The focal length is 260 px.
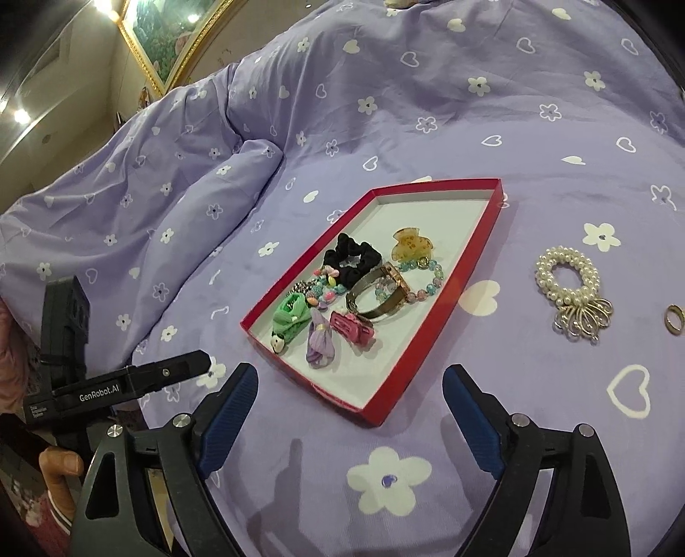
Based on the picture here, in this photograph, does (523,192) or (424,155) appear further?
(424,155)

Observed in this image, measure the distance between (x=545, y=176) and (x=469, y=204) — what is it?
116 mm

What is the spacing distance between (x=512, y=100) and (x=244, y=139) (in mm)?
829

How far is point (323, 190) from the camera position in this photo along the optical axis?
0.520 metres

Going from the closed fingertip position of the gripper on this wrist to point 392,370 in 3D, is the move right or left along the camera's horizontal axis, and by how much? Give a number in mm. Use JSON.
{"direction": "right", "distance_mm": 26}

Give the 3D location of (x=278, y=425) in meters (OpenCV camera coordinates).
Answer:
(-0.051, 0.097, 0.173)

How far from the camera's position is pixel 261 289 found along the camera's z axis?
0.379m

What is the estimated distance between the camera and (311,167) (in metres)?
0.605

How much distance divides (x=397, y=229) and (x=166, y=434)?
32.1 centimetres

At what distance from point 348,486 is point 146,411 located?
44.1cm

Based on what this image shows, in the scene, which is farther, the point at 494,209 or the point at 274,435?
the point at 494,209

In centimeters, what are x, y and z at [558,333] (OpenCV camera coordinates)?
(14.3, 2.7, 13.6)

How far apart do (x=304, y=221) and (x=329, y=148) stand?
24.0cm

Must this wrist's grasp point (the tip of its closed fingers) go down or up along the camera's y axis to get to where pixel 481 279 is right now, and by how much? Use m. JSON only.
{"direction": "up", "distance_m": 0.048}

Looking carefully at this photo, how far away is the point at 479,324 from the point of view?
17.5 centimetres

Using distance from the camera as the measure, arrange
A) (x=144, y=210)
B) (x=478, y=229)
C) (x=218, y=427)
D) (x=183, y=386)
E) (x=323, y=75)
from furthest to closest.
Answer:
(x=144, y=210) > (x=323, y=75) > (x=183, y=386) > (x=478, y=229) > (x=218, y=427)

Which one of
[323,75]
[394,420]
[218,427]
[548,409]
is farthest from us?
[323,75]

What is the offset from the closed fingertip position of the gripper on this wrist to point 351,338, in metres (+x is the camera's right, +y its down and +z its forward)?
(0.002, 0.000, 0.086)

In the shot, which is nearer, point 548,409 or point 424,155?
point 548,409

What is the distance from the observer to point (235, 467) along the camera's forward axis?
0.488 ft

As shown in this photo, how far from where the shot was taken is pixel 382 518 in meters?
0.096

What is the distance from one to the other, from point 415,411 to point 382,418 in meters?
0.022

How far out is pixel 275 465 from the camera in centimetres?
14.3

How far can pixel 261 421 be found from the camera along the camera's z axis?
0.592 feet

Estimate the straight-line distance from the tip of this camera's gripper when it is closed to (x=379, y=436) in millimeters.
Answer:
57

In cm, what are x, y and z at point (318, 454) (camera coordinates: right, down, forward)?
(-1.8, 9.8, 14.0)

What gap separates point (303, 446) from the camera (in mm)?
149
